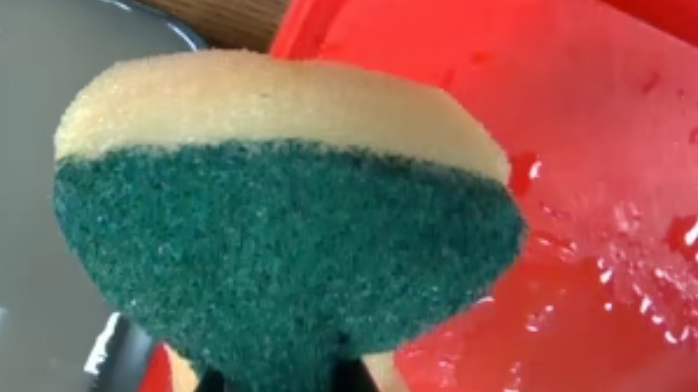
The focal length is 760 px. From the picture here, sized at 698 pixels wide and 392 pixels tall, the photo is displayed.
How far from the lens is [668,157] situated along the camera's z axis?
221mm

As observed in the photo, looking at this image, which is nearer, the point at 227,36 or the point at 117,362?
the point at 227,36

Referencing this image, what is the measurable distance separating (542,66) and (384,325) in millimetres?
139

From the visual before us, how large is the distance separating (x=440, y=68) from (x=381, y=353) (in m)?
0.13

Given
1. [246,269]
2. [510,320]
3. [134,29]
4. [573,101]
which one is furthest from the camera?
[510,320]

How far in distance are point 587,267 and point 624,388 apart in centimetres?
4.5

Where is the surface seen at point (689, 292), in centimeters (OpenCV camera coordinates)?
(10.1, 2.8, 23.8)

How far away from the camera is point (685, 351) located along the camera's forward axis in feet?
0.81

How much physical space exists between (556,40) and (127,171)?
0.15 metres

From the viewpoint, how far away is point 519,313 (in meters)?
0.23

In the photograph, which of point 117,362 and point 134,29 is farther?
point 117,362

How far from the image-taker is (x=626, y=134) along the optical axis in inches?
8.52

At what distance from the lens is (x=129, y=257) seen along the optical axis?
8.1cm

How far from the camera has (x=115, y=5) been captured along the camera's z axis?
0.606 ft

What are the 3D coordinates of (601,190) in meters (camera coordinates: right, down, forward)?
(0.071, -0.002, 0.222)

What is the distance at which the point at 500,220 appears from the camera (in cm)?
8.7

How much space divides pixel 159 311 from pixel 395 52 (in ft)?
0.43

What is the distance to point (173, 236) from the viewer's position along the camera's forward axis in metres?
0.08

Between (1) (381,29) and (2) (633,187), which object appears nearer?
(1) (381,29)

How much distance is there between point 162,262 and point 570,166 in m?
0.16

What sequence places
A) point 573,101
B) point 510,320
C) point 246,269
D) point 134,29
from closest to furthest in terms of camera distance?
point 246,269 < point 134,29 < point 573,101 < point 510,320

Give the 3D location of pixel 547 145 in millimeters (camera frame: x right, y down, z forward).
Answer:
(54, -14, 214)

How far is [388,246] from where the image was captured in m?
0.08
